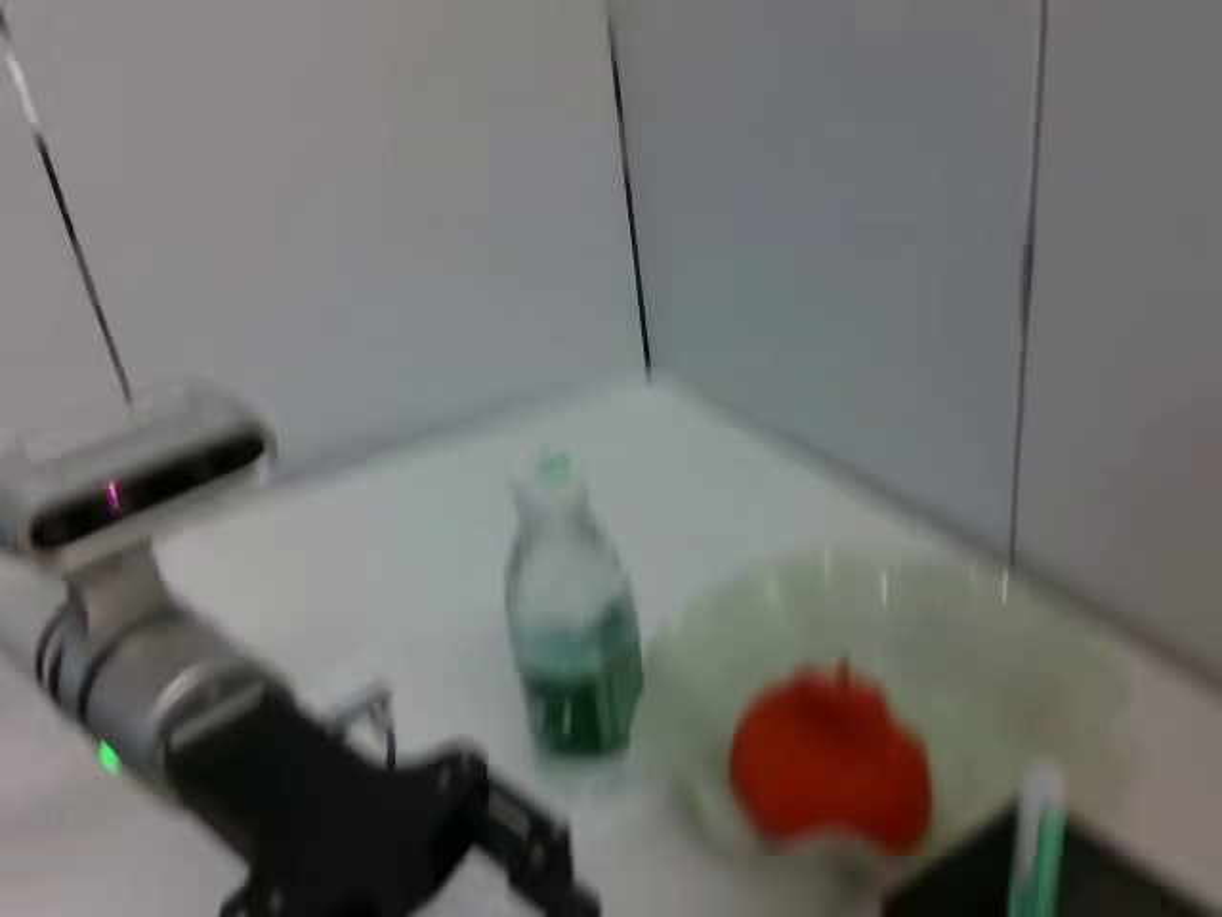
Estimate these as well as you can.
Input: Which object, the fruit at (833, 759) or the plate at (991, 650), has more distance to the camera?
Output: plate
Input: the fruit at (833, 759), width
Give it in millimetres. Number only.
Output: 84
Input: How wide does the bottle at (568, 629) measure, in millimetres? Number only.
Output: 58
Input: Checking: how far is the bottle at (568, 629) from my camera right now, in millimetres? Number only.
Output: 508
